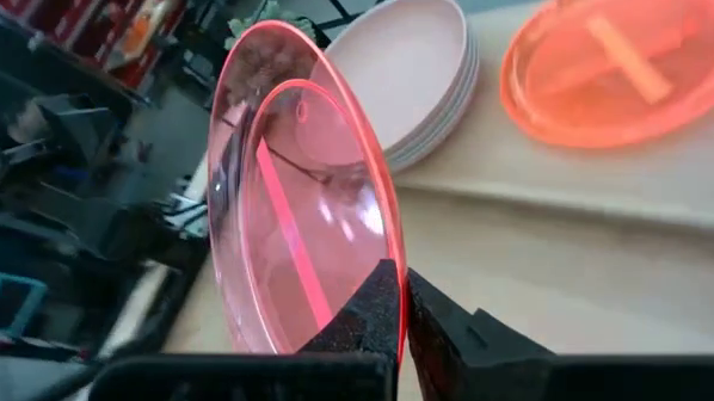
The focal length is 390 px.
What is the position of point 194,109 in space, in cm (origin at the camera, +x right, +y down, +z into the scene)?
(-146.2, -81.7, 345.8)

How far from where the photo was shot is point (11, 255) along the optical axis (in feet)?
6.695

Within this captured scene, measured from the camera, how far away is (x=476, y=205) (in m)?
0.360

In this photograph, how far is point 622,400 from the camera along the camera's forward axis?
3.5 centimetres

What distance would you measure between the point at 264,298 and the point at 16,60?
12.867ft

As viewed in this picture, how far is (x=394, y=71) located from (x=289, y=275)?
0.949ft

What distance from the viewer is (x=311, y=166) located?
0.163 meters

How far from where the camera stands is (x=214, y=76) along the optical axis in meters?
2.694

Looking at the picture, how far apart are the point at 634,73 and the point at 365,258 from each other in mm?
258

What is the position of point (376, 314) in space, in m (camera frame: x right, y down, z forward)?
(0.004, 0.021, 0.072)

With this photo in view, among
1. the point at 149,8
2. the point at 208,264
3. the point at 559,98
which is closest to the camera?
the point at 559,98

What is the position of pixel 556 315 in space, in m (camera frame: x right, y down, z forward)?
(0.147, 0.085, 0.281)

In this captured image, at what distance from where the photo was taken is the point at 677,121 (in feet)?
0.764

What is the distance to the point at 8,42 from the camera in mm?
2903

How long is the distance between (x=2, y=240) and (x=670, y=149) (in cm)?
275.6

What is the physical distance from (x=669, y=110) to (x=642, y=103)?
0.065ft

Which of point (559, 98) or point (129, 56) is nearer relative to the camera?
point (559, 98)

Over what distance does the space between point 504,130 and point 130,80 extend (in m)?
3.836

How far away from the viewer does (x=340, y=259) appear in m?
0.150

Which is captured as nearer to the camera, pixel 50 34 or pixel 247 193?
pixel 247 193

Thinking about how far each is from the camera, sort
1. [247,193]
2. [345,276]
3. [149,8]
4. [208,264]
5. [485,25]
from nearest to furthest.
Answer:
[345,276]
[247,193]
[485,25]
[208,264]
[149,8]

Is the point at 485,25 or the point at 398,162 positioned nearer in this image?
the point at 398,162

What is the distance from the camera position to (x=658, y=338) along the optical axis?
241mm
